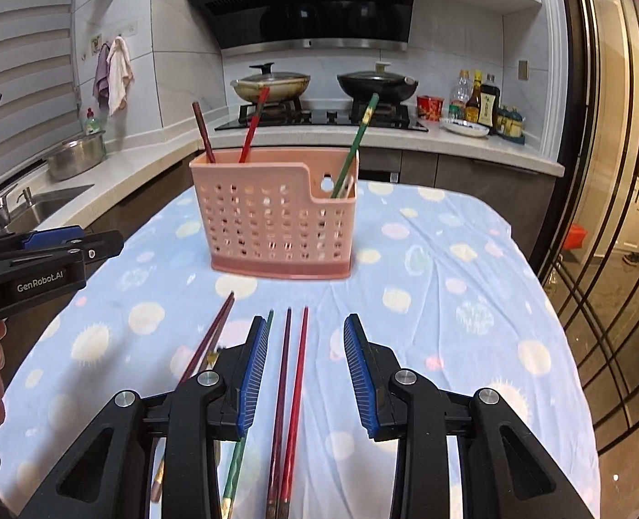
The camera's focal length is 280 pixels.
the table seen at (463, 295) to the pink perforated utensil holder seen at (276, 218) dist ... 0.247 meters
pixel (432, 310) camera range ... 0.305 meters
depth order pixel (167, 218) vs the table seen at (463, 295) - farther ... Pixel (167, 218)
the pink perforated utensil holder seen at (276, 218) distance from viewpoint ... 0.305 meters
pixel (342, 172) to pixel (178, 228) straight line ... 0.308 meters
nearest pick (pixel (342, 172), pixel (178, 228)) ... Pixel (342, 172)
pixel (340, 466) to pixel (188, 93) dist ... 1.270 meters
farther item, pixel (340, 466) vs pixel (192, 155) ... Pixel (192, 155)
